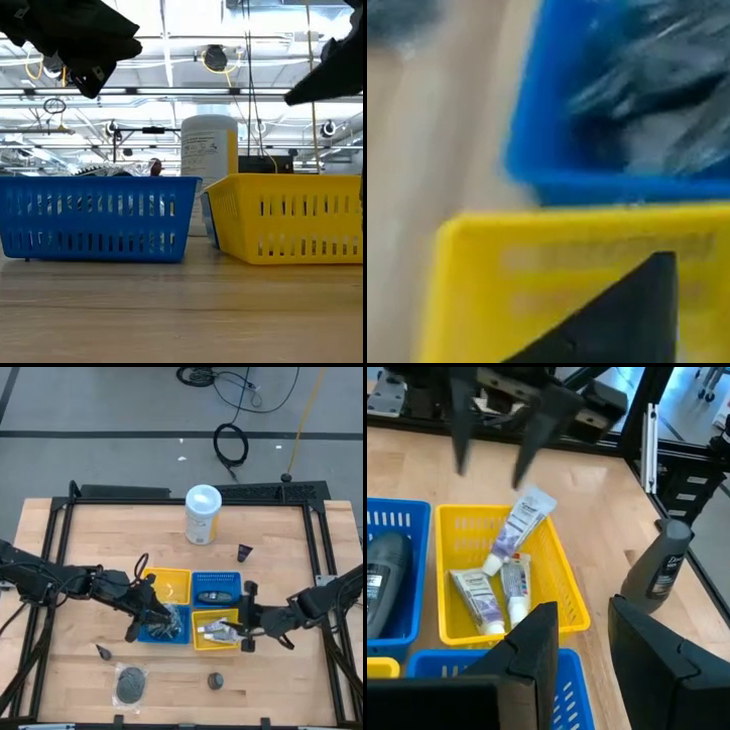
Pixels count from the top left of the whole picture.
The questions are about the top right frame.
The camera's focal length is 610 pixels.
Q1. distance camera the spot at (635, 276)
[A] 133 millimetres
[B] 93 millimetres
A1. [B] 93 millimetres

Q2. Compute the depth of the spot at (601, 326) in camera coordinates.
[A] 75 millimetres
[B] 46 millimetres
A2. [A] 75 millimetres

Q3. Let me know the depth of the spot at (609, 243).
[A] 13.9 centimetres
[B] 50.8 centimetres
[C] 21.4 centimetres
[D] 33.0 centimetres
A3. [C] 21.4 centimetres

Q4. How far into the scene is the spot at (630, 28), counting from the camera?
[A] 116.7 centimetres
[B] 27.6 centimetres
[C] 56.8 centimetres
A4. [B] 27.6 centimetres

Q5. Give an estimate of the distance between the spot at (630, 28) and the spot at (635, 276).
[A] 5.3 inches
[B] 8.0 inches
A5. [B] 8.0 inches

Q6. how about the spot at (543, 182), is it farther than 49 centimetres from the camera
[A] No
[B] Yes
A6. [A] No

